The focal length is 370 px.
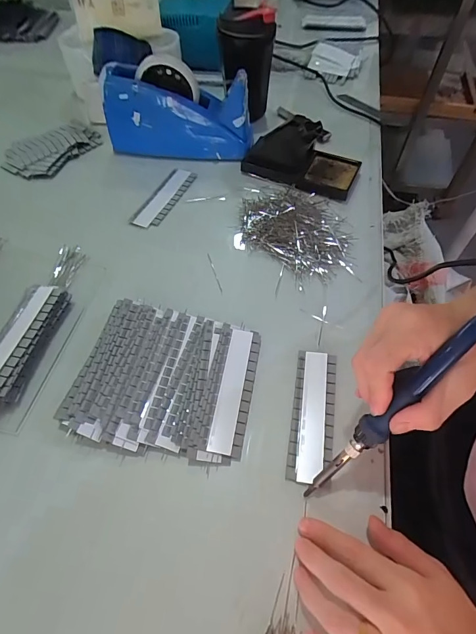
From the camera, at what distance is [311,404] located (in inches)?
13.93

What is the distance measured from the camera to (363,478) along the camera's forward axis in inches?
12.53

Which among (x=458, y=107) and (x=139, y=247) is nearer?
(x=139, y=247)

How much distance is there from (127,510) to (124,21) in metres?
0.674

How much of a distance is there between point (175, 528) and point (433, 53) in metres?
1.918

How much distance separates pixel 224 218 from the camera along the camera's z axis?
0.498 m

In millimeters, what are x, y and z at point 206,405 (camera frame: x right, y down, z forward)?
(-30, 83, 347)

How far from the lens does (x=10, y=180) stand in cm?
53.9

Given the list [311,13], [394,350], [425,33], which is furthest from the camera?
[425,33]

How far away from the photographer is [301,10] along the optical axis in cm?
83.4

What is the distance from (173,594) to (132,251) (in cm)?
36.8

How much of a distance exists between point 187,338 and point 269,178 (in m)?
0.285

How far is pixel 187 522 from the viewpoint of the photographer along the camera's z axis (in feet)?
1.225

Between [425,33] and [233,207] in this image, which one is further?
[425,33]

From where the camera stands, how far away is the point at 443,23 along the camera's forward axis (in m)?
1.348

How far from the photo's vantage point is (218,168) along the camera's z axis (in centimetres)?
56.0

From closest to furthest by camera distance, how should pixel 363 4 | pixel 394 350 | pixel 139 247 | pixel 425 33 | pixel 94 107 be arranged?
pixel 394 350 → pixel 139 247 → pixel 94 107 → pixel 363 4 → pixel 425 33

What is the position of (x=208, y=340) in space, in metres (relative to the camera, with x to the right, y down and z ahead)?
(-0.030, 0.024, 0.386)

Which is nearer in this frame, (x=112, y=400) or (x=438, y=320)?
(x=438, y=320)

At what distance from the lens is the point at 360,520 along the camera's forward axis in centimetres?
30.7

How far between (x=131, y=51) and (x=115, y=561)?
2.110ft

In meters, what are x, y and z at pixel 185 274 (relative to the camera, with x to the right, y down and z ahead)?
(-0.064, -0.051, 0.452)
